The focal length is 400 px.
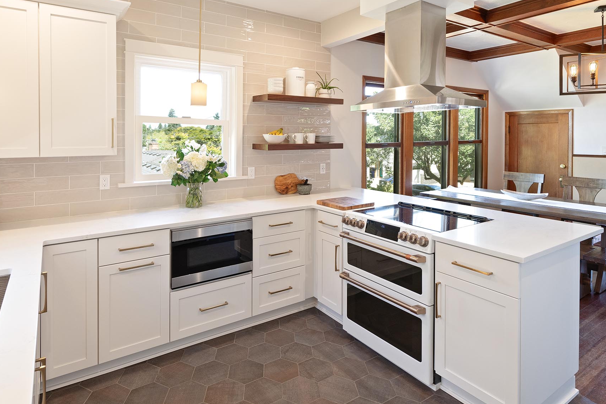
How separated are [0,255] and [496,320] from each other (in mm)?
2369

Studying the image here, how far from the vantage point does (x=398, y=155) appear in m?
4.69

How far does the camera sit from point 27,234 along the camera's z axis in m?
2.21

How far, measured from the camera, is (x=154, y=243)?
8.16 feet

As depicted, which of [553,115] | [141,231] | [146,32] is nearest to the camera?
[141,231]

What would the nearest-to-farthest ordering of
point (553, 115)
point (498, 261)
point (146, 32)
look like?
1. point (498, 261)
2. point (146, 32)
3. point (553, 115)

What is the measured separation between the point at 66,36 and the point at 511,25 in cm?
377

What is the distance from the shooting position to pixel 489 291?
1.95 meters

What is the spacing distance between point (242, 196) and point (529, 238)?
227 cm

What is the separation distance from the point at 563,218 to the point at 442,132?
6.78ft

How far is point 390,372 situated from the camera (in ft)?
8.16

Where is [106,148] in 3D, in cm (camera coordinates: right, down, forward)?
(-127, -35, 255)

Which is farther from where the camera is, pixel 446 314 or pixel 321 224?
pixel 321 224

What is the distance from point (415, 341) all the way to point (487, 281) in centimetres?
62

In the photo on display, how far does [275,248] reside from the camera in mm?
3091

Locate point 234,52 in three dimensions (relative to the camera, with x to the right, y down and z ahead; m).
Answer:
(-0.59, -1.27, 3.39)

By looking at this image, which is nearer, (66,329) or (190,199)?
(66,329)

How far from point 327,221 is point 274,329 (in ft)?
3.05

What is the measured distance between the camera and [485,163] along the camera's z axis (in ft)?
19.1

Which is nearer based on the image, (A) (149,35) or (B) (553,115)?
(A) (149,35)

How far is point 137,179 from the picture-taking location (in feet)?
10.0

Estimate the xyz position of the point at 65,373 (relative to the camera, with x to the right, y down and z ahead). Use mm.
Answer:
(-1361, 984, 2228)

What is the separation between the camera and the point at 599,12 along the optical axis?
3.66m
